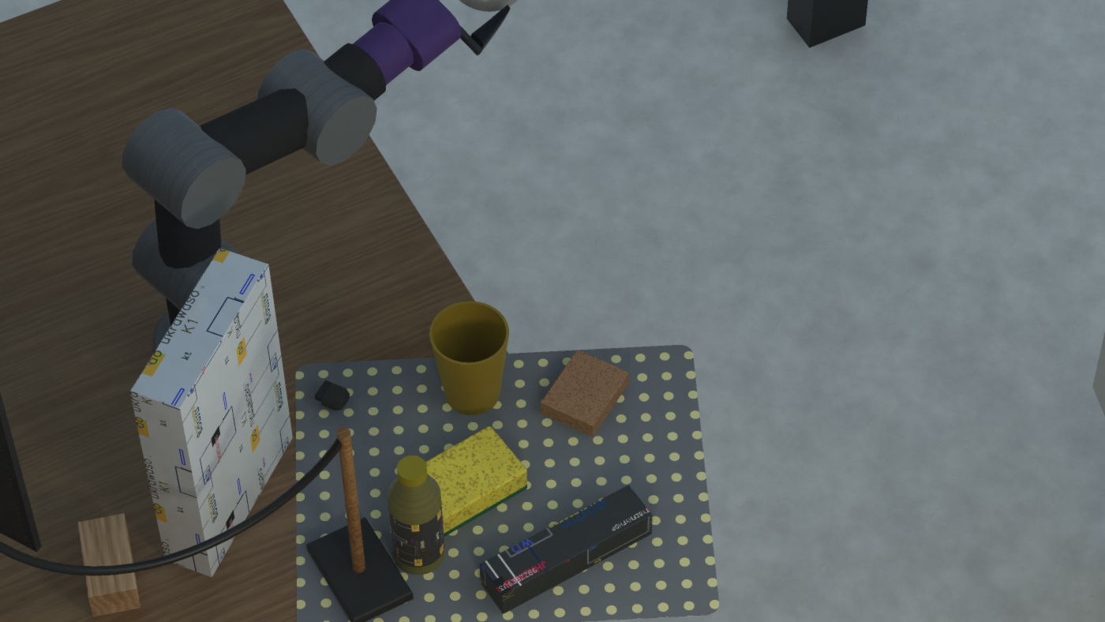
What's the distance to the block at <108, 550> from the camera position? 3.11 meters
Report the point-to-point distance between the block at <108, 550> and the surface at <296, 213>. 0.51 meters
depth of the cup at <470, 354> 3.27 meters
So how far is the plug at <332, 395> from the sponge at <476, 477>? 0.20 meters
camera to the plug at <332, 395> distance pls 3.25 meters
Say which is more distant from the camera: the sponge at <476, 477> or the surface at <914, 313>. the surface at <914, 313>
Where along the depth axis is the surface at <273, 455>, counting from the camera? 3.20 meters
